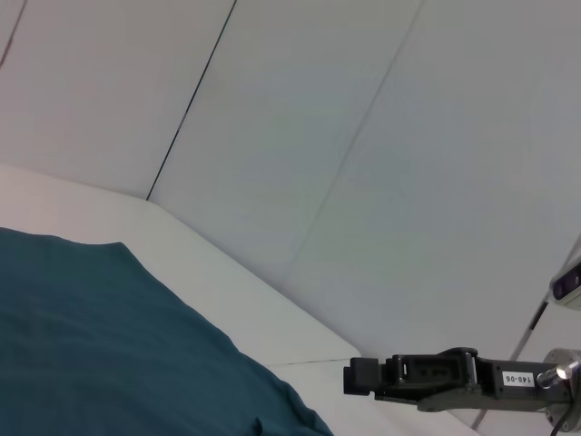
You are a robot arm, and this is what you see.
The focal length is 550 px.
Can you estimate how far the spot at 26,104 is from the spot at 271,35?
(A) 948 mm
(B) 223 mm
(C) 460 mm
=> C
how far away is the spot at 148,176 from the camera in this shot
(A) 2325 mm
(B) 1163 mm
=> B
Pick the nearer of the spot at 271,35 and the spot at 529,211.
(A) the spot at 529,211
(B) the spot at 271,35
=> A
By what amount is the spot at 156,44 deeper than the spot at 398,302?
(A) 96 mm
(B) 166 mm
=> B
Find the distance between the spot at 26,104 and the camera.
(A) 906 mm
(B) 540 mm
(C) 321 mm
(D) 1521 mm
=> A
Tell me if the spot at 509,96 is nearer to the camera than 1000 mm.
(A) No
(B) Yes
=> B
